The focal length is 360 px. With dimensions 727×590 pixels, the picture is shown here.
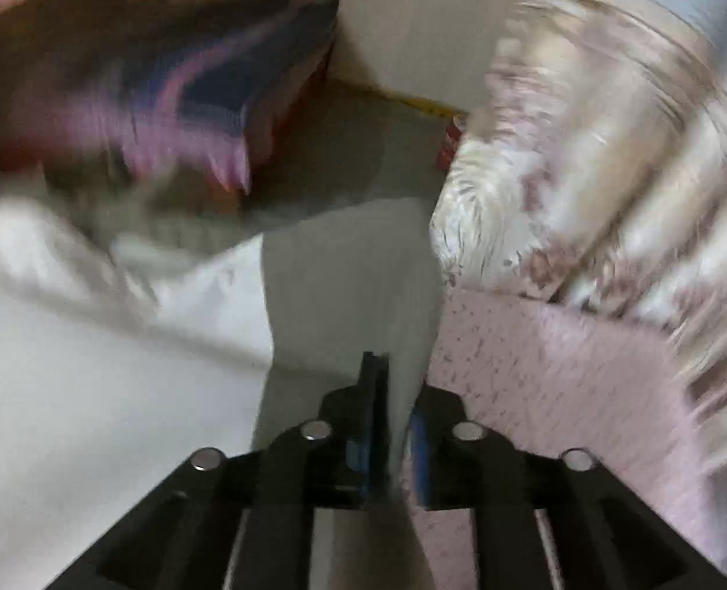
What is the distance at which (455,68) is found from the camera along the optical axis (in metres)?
1.872

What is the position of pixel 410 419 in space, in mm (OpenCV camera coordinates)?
(12, 34, 92)

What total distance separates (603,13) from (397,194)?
4.753ft

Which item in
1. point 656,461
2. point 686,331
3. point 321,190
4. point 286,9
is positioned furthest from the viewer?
point 286,9

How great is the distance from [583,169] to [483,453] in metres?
0.201

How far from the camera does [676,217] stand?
192 millimetres

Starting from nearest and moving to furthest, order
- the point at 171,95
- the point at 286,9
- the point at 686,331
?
1. the point at 686,331
2. the point at 171,95
3. the point at 286,9

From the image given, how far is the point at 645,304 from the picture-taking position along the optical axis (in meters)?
0.283

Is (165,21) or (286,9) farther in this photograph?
(286,9)

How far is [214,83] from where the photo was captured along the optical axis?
920mm

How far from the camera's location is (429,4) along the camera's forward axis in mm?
1575

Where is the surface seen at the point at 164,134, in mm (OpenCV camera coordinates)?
(-641, -488, 930)

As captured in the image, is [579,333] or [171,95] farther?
[171,95]

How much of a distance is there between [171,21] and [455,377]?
2.531 meters

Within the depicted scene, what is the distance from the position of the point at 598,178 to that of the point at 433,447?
19.9cm

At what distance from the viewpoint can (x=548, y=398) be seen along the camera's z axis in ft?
0.741

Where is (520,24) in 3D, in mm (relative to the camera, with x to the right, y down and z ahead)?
(111, -197, 189)

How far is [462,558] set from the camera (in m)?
0.157

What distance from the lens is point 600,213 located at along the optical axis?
0.642 ft

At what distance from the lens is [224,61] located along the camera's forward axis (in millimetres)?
1043

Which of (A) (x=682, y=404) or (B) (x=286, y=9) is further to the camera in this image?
(B) (x=286, y=9)

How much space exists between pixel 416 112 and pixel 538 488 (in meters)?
2.459

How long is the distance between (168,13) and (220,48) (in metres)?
1.426
